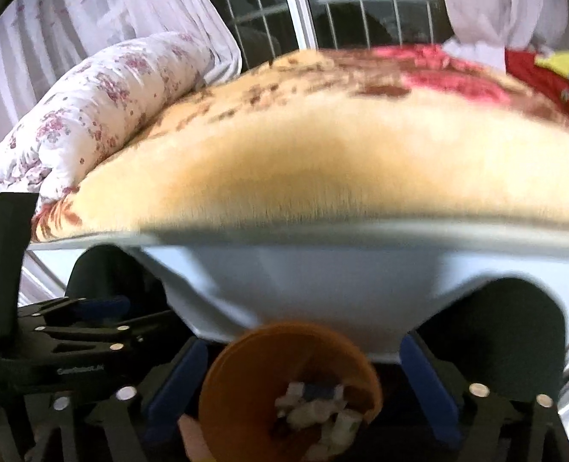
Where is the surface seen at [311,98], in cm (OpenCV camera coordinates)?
(3.8, -20.8, 37.1)

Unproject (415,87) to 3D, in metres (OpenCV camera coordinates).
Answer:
(0.204, -0.244, 0.344)

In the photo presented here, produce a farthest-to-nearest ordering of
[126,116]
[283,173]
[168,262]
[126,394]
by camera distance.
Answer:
[126,116]
[168,262]
[283,173]
[126,394]

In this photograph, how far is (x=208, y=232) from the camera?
9.52 inches

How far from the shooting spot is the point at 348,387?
0.421m

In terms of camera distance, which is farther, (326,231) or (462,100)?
(462,100)

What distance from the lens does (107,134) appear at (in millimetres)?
402

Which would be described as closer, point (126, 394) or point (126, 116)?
point (126, 394)

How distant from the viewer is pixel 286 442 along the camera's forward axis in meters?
0.397

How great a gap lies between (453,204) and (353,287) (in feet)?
0.523

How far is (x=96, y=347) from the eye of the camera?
0.316 feet

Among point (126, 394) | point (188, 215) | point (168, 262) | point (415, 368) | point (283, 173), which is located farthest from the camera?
point (168, 262)

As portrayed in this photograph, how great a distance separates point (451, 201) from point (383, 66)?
504 millimetres

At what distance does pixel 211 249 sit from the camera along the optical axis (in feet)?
0.981

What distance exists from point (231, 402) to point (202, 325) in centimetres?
20.4

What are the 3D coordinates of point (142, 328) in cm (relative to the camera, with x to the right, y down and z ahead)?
(-8.9, 5.6, 13.6)

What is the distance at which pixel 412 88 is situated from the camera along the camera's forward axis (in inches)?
13.44

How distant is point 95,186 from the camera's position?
0.290 metres

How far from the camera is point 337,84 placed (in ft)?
1.317

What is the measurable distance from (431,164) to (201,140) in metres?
0.216

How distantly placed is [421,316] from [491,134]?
0.235 m

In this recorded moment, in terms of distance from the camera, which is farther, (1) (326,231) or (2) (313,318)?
(2) (313,318)

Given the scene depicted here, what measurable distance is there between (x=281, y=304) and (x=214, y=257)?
0.383 feet
